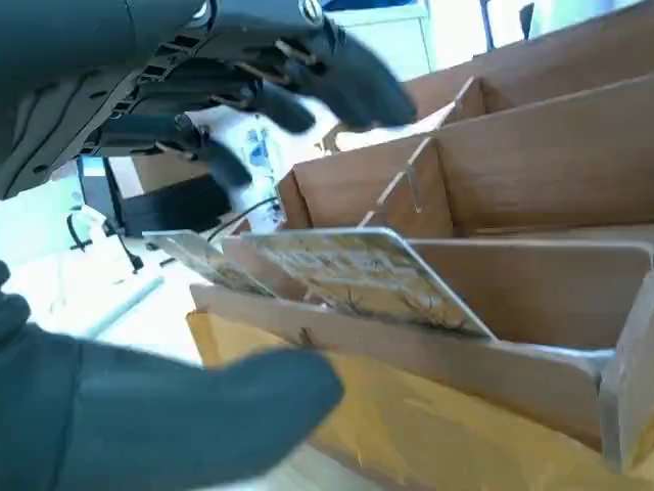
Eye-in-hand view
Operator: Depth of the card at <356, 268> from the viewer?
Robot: 102 mm
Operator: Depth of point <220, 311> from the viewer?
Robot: 206 mm
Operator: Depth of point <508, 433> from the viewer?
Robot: 105 mm
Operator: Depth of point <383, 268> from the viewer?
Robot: 95 mm
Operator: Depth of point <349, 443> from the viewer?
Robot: 164 mm
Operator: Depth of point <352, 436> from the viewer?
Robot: 160 mm
